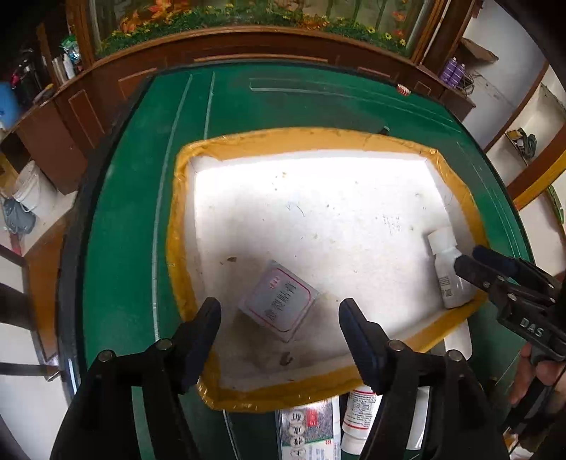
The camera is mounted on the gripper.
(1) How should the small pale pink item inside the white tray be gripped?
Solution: Gently, by opposite sides
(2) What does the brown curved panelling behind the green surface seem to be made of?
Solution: Wood
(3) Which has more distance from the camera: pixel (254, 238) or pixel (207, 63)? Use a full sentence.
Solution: Ranking pixel (207, 63) and pixel (254, 238) by depth, the farther comes out as pixel (207, 63).
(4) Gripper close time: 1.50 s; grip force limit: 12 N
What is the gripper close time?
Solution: 1.50 s
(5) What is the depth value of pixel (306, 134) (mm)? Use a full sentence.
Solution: Pixel (306, 134) lies at roughly 171 millimetres from the camera.
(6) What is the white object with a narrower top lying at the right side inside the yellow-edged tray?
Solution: It is a small white bottle.
